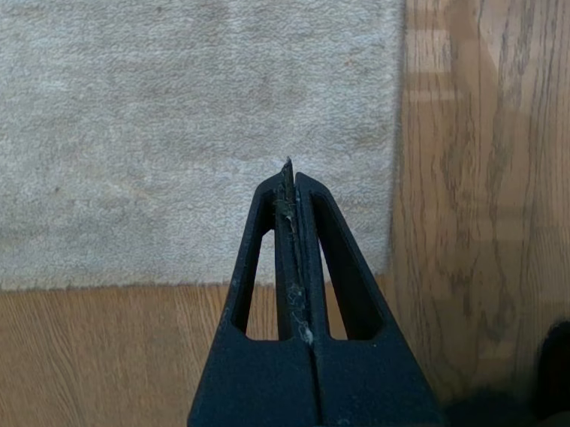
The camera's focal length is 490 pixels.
From the spot at <54, 43>, how far is the rug near <67, 111>?
A. 6.4 centimeters
B. 11.0 centimeters
C. 19.1 centimeters
D. 3.7 centimeters
Answer:
A
From the spot at <364, 211>, how far is the spot at <224, 106>?
A. 4.7 centimeters
B. 17.4 centimeters
C. 33.3 centimeters
D. 9.0 centimeters
Answer:
B
From the spot at <511, 416>, how far is the spot at <561, 155>?
A. 30.5 centimeters
B. 15.7 centimeters
Answer:
A
From the spot at <308, 160>, how far is the spot at <535, 105>?
A. 34.3 centimeters
B. 22.7 centimeters
C. 51.8 centimeters
D. 78.4 centimeters
Answer:
B
Give me the depth of the rug near <67, 111>.
A. 46.1 centimeters
B. 11.0 centimeters
C. 22.5 centimeters
D. 94.6 centimeters
Answer:
A
Tell me the distance from the viewpoint to the spot at <511, 416>.
A. 58.4 centimeters
B. 27.9 centimeters
C. 84.4 centimeters
D. 40.4 centimeters
Answer:
A
Tell me the distance from the camera to the spot at <535, 105>.
A. 49.0 centimeters
B. 26.7 centimeters
C. 7.9 centimeters
D. 14.5 centimeters
Answer:
A
How far away does the spot at <561, 155> sit from the point where this was shot?
A. 85.7 centimeters
B. 50.7 centimeters
Answer:
B
